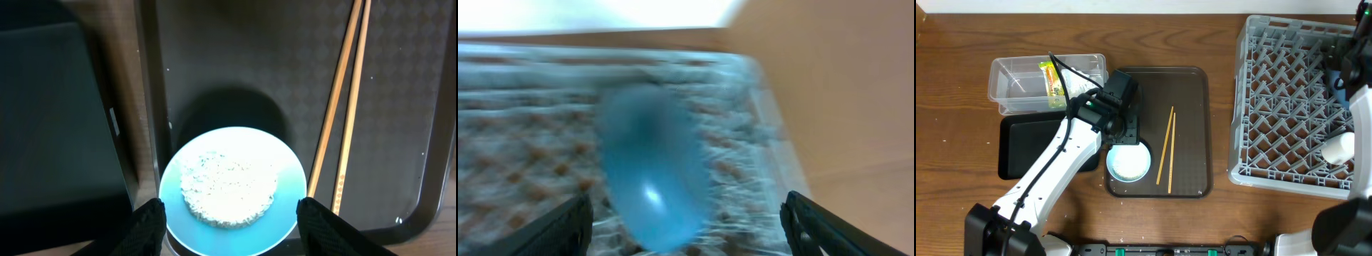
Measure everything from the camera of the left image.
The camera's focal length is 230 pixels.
Prompt: How far ahead of the fingertips is the round bowl seen at (286, 177), measured along the gripper's pointing direction in inches? Digits only.
Response: 4

Prompt: Sighting down the gripper, is the round bowl seen at (286, 177) within 2 inches of that line? Answer yes or no.
Response: No.

